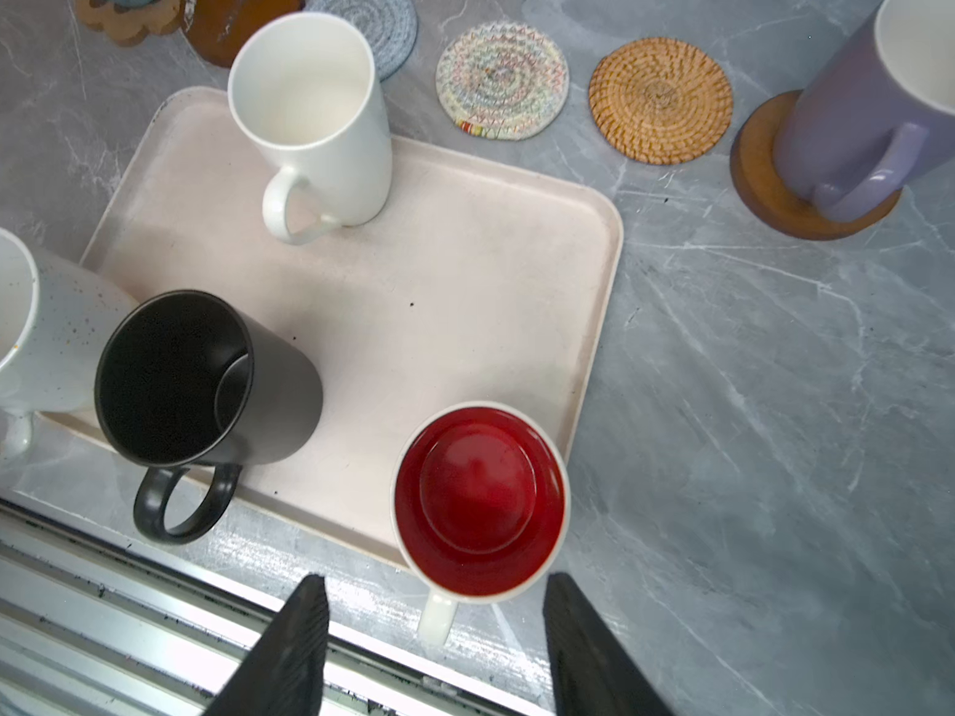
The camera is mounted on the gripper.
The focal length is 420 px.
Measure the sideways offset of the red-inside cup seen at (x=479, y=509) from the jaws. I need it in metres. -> right 0.026 metres
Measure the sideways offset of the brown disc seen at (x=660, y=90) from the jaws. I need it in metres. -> right 0.174 metres
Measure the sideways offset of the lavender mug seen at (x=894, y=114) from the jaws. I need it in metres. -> right 0.239 metres
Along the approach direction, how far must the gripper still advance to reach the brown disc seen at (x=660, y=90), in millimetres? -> about 312 millimetres
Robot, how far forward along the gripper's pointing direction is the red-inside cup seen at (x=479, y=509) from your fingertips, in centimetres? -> about 13.2 centimetres
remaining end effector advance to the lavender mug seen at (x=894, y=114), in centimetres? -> about 18.2 centimetres
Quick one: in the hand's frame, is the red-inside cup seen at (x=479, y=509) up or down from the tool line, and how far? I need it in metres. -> down 0.111 metres
